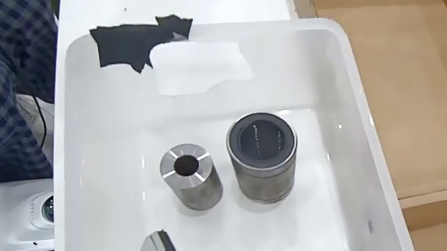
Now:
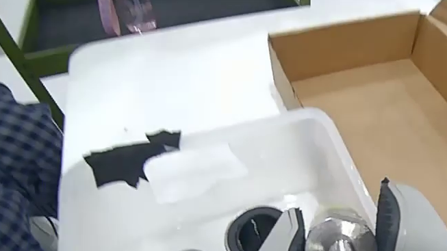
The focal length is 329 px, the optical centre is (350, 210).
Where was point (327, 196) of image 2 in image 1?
[330, 116]
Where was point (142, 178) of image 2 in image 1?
[147, 64]
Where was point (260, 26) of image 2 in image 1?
out of view
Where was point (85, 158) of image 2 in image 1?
[91, 31]
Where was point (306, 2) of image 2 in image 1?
out of view
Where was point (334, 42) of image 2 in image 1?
out of view
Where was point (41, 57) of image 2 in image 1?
out of view
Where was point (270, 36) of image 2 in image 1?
out of view
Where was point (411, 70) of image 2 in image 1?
out of view
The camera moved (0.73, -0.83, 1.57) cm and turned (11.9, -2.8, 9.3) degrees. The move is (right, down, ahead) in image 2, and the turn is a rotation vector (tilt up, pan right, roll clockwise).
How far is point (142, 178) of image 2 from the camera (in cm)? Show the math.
In image 1: (147, 64)
Lens distortion: too large to triangulate
Depth ≈ 25.2 cm
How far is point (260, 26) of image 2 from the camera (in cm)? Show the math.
In image 1: out of view, so can't triangulate
Depth ≈ 50.6 cm
